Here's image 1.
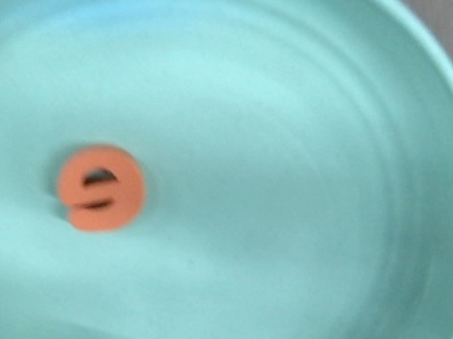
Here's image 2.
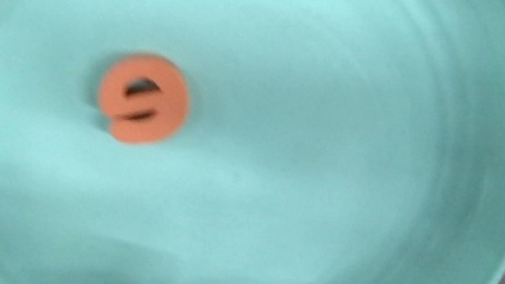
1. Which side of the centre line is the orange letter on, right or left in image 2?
left
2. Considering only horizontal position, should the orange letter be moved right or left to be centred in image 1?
right
